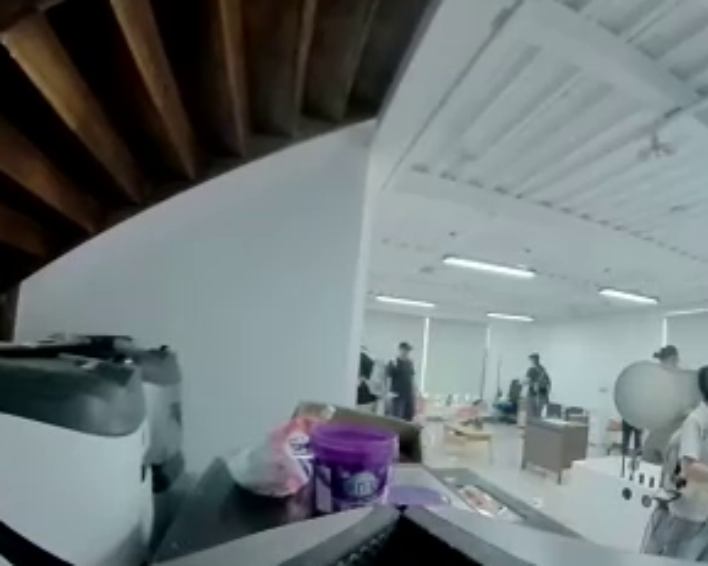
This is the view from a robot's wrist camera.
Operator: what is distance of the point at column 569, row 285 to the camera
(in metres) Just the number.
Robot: 4.57
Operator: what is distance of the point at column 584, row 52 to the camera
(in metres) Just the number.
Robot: 1.23
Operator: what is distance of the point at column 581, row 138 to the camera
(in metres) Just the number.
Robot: 2.05
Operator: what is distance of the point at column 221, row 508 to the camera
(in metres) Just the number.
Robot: 0.61
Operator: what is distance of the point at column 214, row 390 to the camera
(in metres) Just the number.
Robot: 1.75
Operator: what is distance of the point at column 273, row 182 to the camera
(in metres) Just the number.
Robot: 1.95
